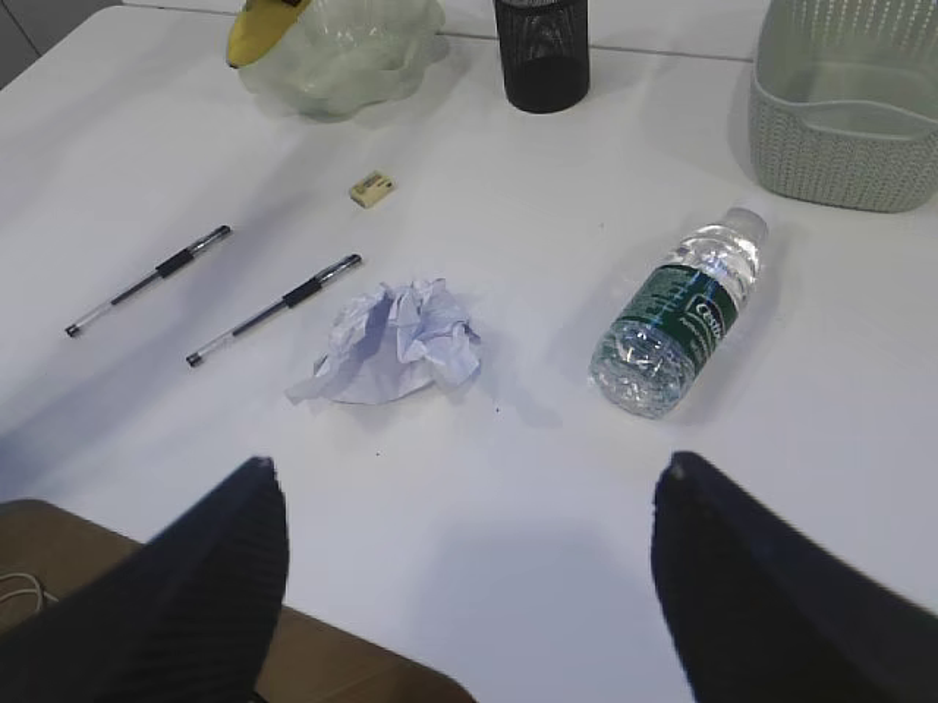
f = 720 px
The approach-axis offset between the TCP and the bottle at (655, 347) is 0.273 m.
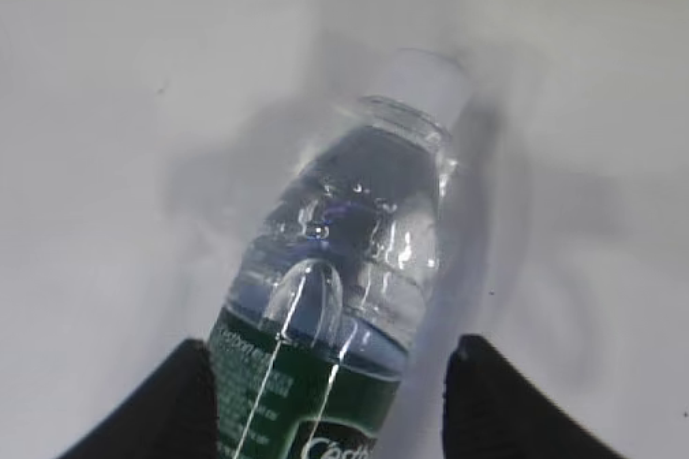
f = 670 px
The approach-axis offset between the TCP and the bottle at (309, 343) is 0.054 m.
